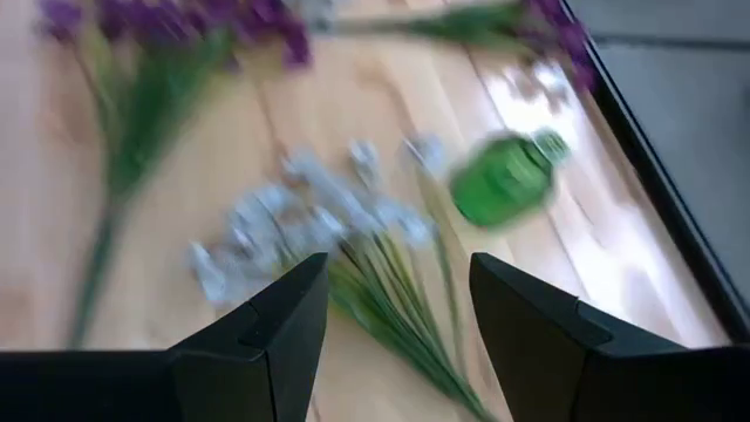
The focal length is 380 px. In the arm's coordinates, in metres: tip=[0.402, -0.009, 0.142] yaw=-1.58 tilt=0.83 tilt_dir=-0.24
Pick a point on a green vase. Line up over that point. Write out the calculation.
Green vase: at (500, 186)
Where the gripper would land: (331, 335)
Offset right in the image ≈ 0.110 m
Offset up in the image ≈ 0.098 m
Image right, in the arm's axes = (cos(yaw), sin(yaw)) = (cos(-1.58), sin(-1.58)) = (-0.009, -1.000)
Image up, in the arm's axes = (-sin(yaw), cos(yaw)) = (1.000, -0.009)
Move = offset right * image right + offset up * image up = 0.110 * (-0.009, -1.000) + 0.098 * (1.000, -0.009) = (0.097, -0.111) m
New position = tip + move = (0.402, -0.009) + (0.097, -0.111) = (0.499, -0.120) m
Distance to move = sqrt(0.097^2 + (-0.111)^2) = 0.147 m
Lined up before moving (within 0.02 m)? 0.147 >= 0.02, so no
